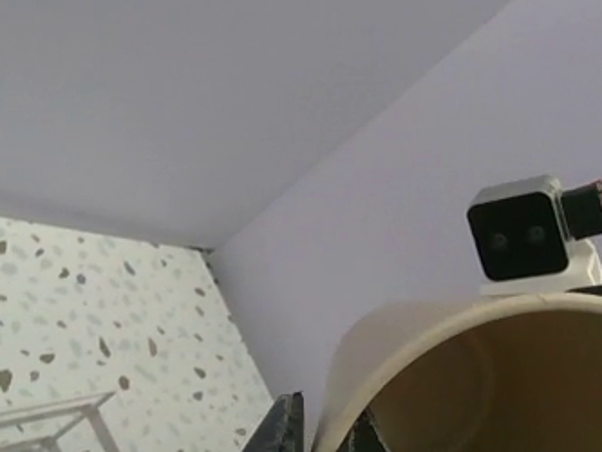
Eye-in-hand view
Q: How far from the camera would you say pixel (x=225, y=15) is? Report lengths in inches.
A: 28.4
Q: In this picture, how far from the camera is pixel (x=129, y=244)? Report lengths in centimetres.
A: 93.8
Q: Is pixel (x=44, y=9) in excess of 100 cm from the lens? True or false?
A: false
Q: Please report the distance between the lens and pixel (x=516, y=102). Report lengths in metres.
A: 0.910
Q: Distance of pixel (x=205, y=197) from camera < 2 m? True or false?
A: true
